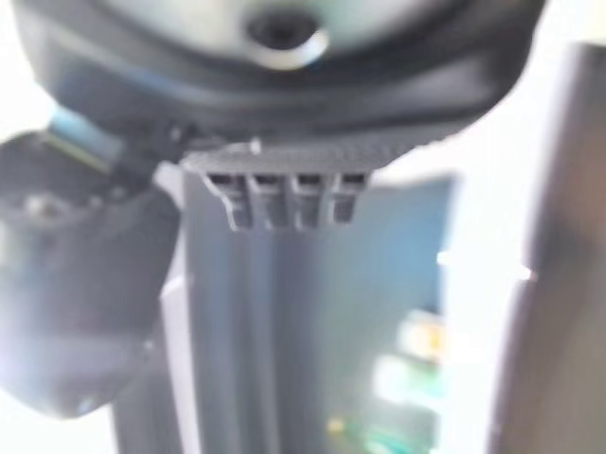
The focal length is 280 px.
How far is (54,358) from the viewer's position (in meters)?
0.07

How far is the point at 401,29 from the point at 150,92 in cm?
4.1

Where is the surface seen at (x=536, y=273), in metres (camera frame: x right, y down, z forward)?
(0.172, 0.027, 0.209)

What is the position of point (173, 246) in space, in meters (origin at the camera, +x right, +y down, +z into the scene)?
(-0.037, 0.003, 0.082)

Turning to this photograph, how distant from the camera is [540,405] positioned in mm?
230

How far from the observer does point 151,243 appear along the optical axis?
0.249ft

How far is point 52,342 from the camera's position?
0.221 ft

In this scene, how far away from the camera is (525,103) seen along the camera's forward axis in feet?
0.57

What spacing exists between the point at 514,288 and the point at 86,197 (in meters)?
0.25

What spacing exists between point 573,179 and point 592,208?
0.03m

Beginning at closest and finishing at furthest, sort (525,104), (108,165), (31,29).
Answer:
(31,29)
(108,165)
(525,104)

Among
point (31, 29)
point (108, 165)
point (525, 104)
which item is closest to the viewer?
point (31, 29)

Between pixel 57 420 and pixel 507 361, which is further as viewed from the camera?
pixel 507 361

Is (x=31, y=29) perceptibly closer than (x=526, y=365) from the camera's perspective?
Yes

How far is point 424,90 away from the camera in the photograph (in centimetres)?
4.9

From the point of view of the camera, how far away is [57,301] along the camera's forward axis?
0.06m

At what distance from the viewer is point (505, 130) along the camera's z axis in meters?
0.19

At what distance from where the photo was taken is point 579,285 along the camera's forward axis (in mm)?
223

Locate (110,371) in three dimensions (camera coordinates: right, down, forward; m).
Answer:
(-0.053, 0.037, 0.079)

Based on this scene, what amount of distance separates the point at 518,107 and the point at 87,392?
9.91 inches

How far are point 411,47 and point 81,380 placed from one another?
0.348 feet

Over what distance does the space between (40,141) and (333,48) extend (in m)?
0.06
